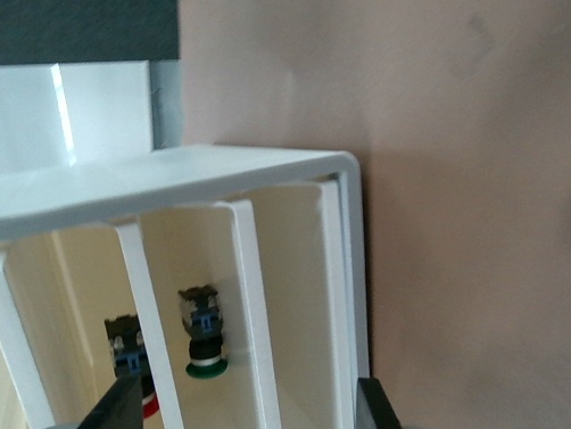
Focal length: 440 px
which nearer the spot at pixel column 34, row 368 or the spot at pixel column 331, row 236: the spot at pixel column 34, row 368
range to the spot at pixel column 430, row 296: 10.6in
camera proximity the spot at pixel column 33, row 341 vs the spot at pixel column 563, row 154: the spot at pixel column 563, row 154
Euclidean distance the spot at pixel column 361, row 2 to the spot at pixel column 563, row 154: 6.4in
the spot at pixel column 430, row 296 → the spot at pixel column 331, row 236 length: 3.2in
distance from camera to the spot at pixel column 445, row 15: 9.1in
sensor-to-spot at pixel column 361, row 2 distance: 11.2in
